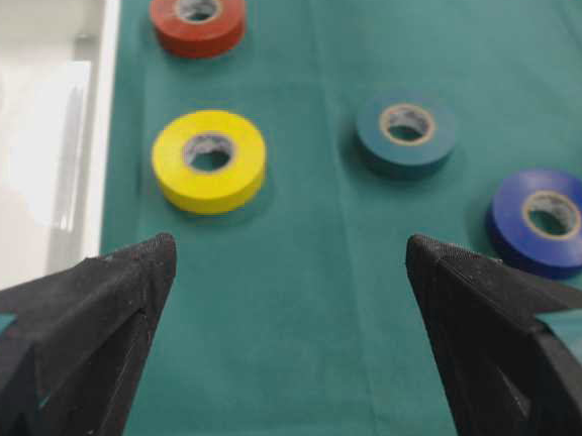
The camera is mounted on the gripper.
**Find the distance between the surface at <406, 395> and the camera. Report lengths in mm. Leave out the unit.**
364

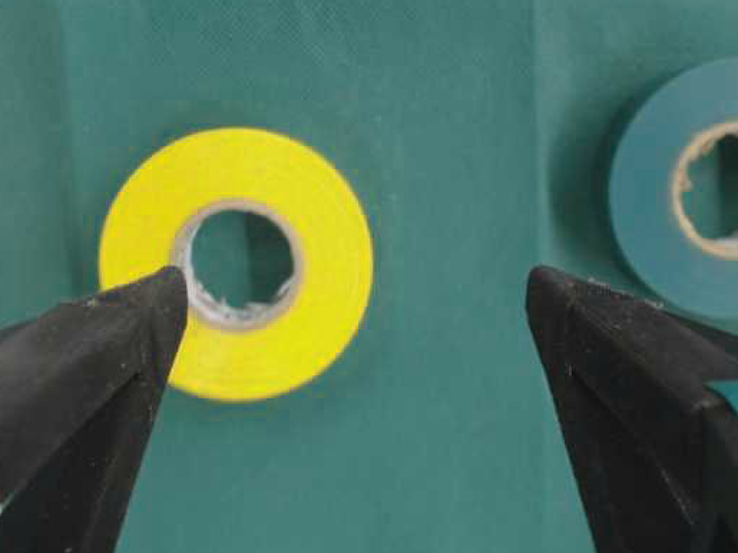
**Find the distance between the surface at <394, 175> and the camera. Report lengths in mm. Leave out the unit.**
266

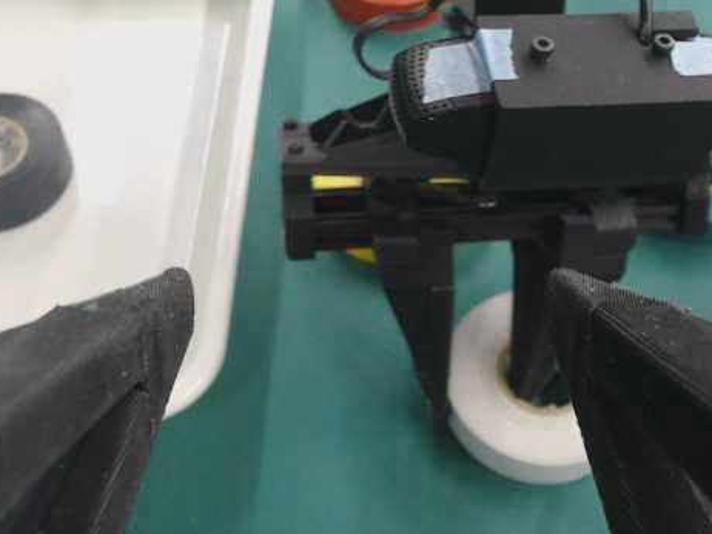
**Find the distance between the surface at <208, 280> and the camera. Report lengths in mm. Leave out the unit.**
390

